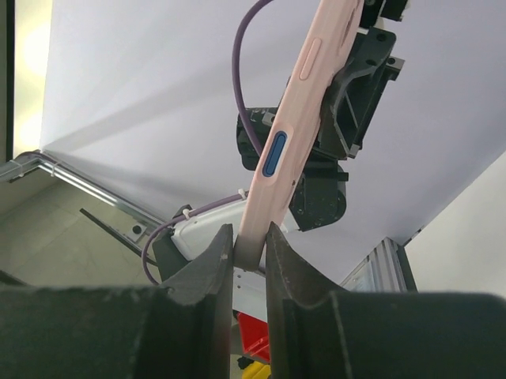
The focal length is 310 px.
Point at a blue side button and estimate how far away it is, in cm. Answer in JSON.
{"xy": [280, 138], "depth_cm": 13.2}
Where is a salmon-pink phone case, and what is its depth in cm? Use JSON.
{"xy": [324, 54], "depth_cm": 13.0}
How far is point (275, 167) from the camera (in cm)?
13.1
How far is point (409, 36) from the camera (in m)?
0.54
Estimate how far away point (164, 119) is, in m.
0.72
